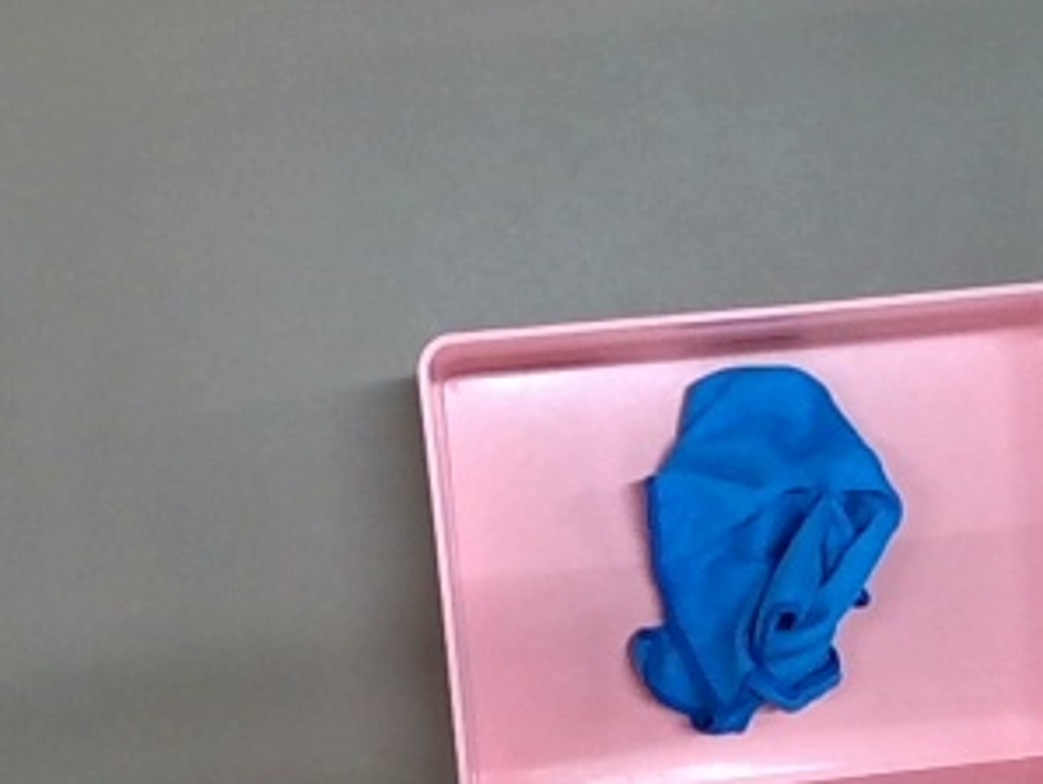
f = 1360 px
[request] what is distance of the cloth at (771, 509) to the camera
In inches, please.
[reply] 24.3 inches from the camera.
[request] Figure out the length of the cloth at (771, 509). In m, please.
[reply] Looks like 0.169 metres.
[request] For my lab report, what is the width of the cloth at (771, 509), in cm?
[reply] About 10.7 centimetres.
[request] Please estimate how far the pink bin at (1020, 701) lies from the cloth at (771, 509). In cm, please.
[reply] I get 17.5 centimetres.
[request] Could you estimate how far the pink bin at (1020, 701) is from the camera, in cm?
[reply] It's 67.2 centimetres away.
